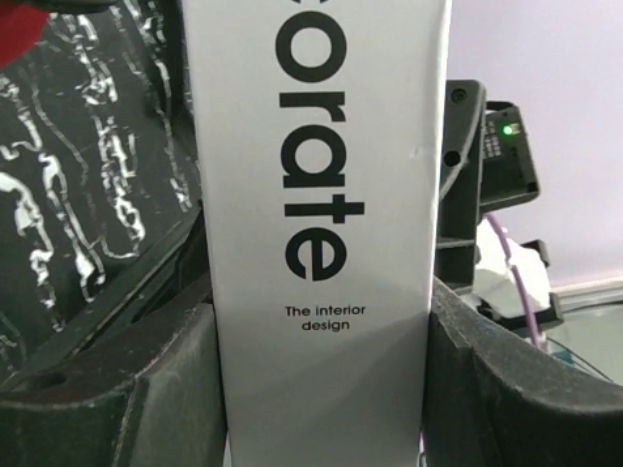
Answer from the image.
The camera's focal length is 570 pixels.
**Find the depth of the cover at column 324, row 85.**
9.1 cm.

**the surface at column 533, row 248 vs the surface at column 609, row 391, which is further away**
The surface at column 533, row 248.

**How far into the scene is the surface at column 15, row 361, counting from the camera?**
35.6 cm.

